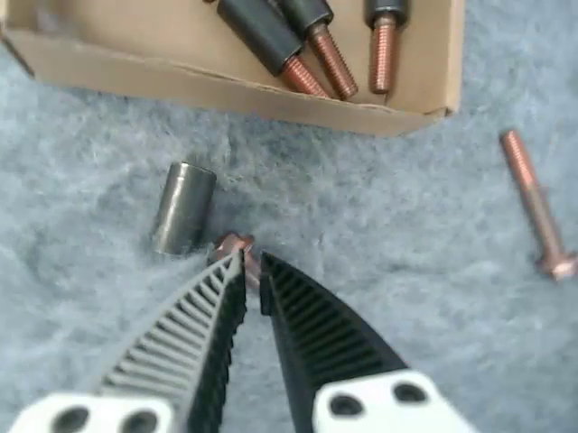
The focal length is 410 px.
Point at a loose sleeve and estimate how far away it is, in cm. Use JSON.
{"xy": [182, 207], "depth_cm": 13.8}
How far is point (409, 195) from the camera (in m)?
0.175
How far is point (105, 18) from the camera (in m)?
0.146
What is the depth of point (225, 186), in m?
0.150
